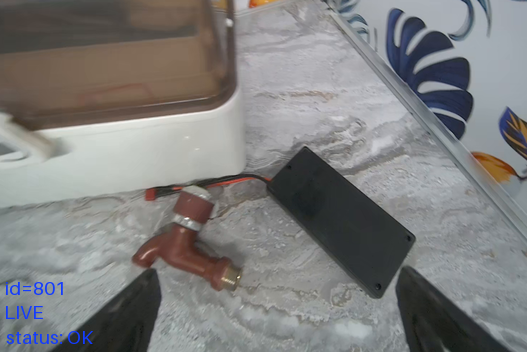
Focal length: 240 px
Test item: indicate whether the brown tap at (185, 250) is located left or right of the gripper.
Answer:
left
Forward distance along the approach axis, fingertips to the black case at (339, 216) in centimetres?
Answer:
13.0 cm
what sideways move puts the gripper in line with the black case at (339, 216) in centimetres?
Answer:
right 5.9 cm
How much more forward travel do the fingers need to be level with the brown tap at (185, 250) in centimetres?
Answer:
10.5 cm
